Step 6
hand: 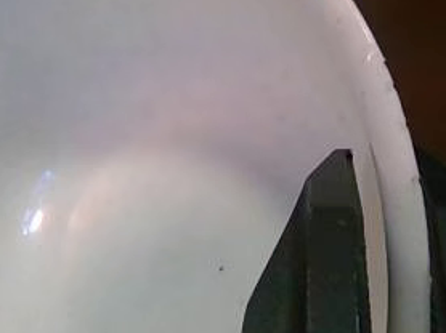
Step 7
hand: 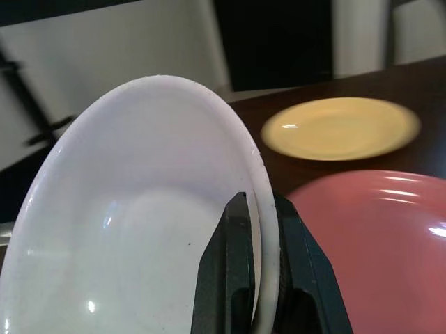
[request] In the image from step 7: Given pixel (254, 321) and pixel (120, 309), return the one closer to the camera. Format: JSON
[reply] {"answer": "pixel (254, 321)"}
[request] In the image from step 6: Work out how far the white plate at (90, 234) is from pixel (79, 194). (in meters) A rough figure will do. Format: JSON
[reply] {"answer_m": 0.01}
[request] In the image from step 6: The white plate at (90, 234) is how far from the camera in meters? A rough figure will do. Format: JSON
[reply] {"answer_m": 0.16}
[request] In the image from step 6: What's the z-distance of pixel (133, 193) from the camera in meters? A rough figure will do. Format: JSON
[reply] {"answer_m": 0.15}
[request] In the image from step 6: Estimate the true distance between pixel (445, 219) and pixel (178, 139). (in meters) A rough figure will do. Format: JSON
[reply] {"answer_m": 0.08}
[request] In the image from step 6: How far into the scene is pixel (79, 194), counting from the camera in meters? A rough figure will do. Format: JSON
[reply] {"answer_m": 0.16}
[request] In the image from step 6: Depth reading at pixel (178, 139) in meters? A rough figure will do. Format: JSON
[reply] {"answer_m": 0.15}
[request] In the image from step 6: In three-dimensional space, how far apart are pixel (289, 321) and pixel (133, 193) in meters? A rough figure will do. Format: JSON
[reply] {"answer_m": 0.09}
